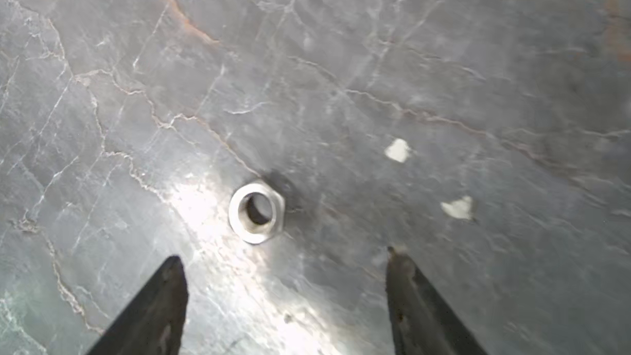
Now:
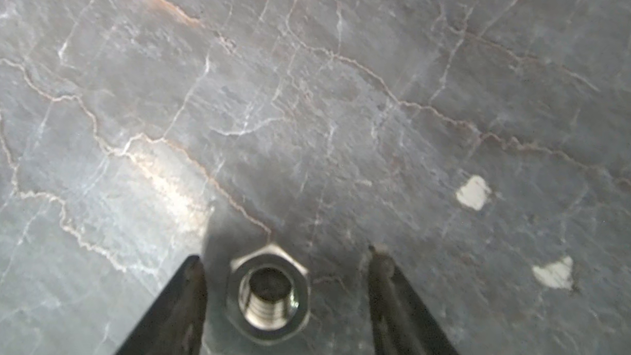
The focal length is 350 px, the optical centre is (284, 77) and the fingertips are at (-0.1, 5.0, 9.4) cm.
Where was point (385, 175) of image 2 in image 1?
[337, 138]
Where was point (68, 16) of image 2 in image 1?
[139, 42]
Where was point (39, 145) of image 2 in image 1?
[119, 122]
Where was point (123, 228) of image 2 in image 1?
[167, 175]
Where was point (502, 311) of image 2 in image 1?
[420, 234]
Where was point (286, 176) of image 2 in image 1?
[272, 140]
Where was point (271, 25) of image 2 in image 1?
[263, 43]
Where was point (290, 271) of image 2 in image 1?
[272, 201]
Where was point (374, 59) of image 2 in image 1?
[329, 62]
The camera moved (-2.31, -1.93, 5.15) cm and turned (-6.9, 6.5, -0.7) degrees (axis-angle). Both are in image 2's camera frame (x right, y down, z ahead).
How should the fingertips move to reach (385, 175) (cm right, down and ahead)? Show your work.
Same point in image 1: (337, 138)
Lens distortion: small
With the camera's turn undone = (337, 138) rotated by (6.9, -6.5, 0.7) degrees = (296, 95)
Disparity in x = 296 - 385 = -89 px
Pixels from centre = 296 - 284 = 12 px
Depth = (focal length · move right - pixels from centre · move ahead) / disparity = (350 · (-2.31) - 12 · 5.15) / (-89) = (-808.5 - 61.8) / (-89) = -870.3 / (-89) = 9.8 cm
Right of the camera = (x - centre x) · depth / focal length = (385 - 284) · 9.8 / 350 = 2.8 cm
Down from the camera = (y - centre y) · depth / focal length = (175 - 77) · 9.8 / 350 = 2.7 cm
Offset = (right, down, depth) - fingertips = (2.8, 2.7, 9.8) - (-0.1, 5.0, 9.4) = (2.9, -2.3, 0.4) cm
Between the fingers? no
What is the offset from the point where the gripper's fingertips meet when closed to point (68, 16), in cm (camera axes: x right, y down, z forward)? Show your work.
Same point in image 1: (139, 42)
Lens distortion: small
With the camera's turn undone = (139, 42) rotated by (6.9, -6.5, 0.7) degrees = (87, -7)
Disparity in y = -7 - 16 = -23 px
Pixels from centre = -7 - 77 = -84 px
Depth = (focal length · move down - pixels from centre · move ahead) / disparity = (350 · (-1.93) - (-84) · 5.15) / (-23) = (-675.5 - (-432.6)) / (-23) = -242.9 / (-23) = 10.6 cm
Right of the camera ≈ -6.6 cm
Down from the camera ≈ -1.7 cm
Offset = (right, down, depth) - fingertips = (-6.6, -1.7, 10.6) - (-0.1, 5.0, 9.4) = (-6.5, -6.7, 1.2) cm
Between the fingers? no
